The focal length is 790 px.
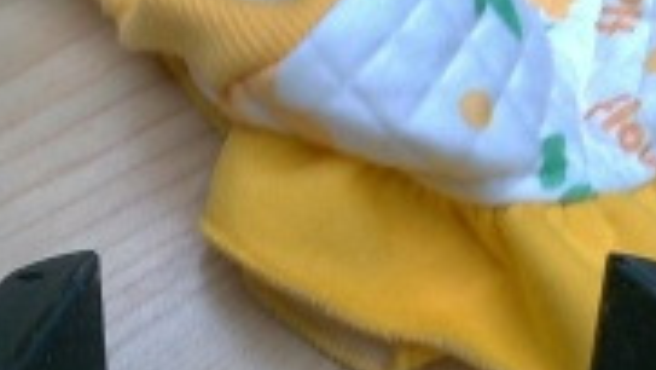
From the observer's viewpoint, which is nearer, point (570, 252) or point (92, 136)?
point (570, 252)

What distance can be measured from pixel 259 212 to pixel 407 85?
32 mm

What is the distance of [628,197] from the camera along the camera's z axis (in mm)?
142

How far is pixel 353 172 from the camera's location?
13.7 centimetres

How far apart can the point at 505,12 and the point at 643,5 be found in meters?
0.042

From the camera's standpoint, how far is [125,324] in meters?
0.138

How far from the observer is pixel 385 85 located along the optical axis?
0.421 ft

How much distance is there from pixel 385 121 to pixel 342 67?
11mm

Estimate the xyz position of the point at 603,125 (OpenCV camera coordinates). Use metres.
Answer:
(0.051, -0.011, 0.152)

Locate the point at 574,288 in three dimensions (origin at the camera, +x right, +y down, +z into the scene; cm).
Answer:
(3.9, 1.7, 12.8)

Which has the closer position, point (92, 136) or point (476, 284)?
point (476, 284)

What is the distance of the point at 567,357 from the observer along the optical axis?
0.129 m

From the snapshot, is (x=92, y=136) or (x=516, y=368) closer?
(x=516, y=368)

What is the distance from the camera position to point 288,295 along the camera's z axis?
141mm

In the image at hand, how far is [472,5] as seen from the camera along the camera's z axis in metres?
0.140

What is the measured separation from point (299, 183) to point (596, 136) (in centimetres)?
5.7

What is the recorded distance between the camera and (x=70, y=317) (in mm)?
84

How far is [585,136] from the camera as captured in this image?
149 mm

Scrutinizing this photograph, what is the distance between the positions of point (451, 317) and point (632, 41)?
2.84 inches

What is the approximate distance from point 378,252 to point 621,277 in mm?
52

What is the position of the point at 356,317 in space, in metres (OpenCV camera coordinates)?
(0.005, 0.022, 0.129)
